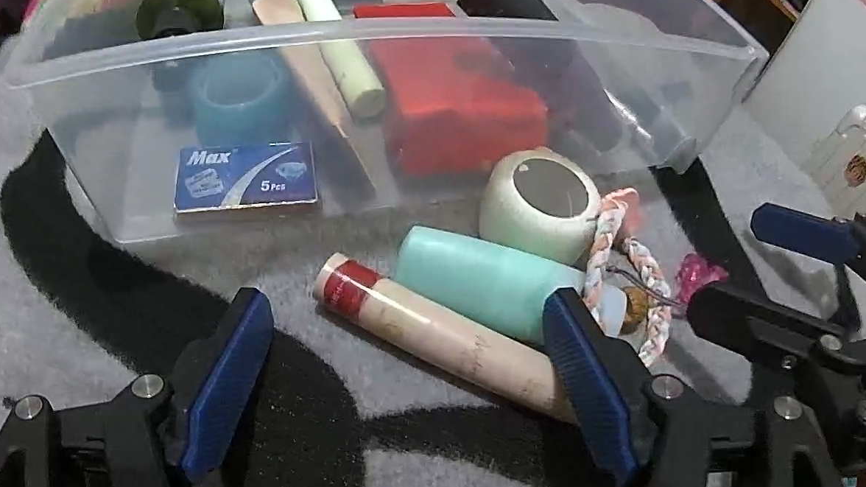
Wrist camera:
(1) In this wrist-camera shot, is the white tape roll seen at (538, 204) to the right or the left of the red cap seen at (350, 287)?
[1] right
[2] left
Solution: [1] right
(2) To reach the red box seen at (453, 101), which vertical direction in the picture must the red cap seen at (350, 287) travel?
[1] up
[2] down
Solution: [1] up
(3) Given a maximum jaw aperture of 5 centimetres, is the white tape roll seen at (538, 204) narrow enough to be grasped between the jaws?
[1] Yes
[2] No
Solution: [1] Yes
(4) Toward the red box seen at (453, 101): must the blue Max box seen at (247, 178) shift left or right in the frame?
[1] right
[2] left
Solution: [1] right
